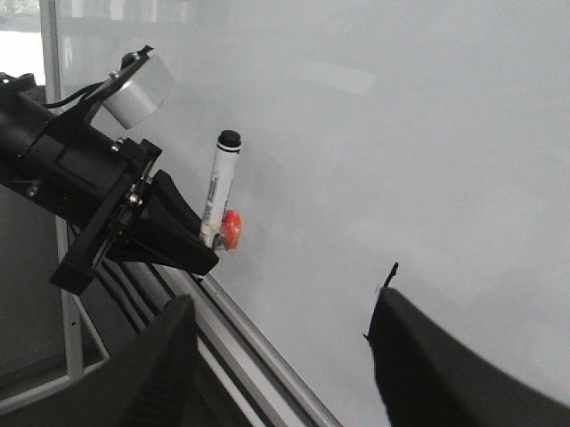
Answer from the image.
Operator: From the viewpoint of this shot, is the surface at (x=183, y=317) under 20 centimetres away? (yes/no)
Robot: yes
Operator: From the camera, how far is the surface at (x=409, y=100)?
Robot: I'd say 23.6 centimetres.
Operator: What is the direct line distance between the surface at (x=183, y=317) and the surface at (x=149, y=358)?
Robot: Around 1.7 centimetres.
